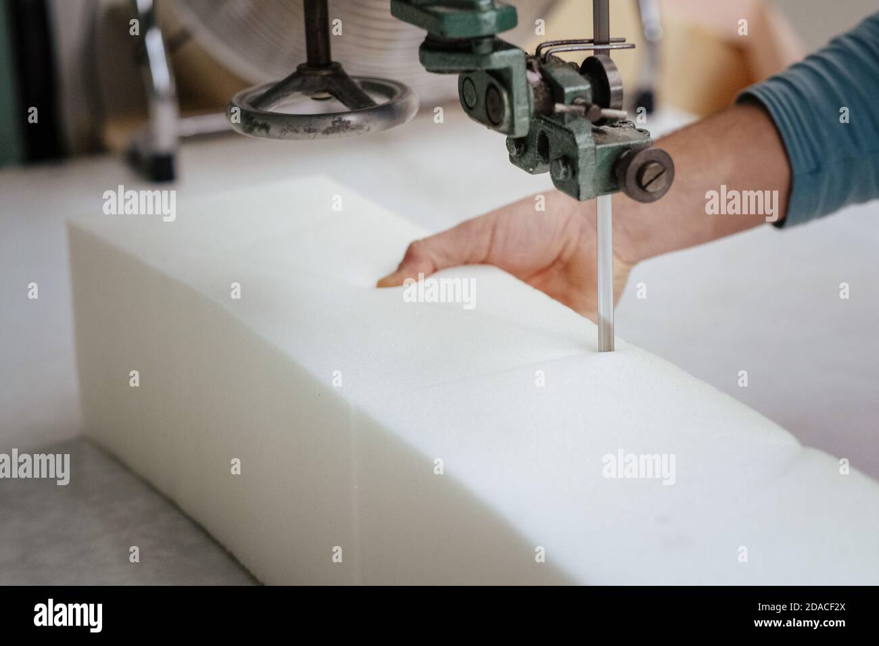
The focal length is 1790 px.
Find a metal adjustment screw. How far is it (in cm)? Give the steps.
Position in the image: (644, 173)
Edges: (615, 173), (673, 173)
Size in the image = 673 - 615 = 58 px
Real size ≈ 3.2 cm
Depth = focal length * real size / size in the image = 1790 * 3.2 / 58 = 98.8 cm
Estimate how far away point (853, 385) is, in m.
1.44
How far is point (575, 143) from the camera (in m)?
0.99
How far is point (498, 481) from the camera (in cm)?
102.1
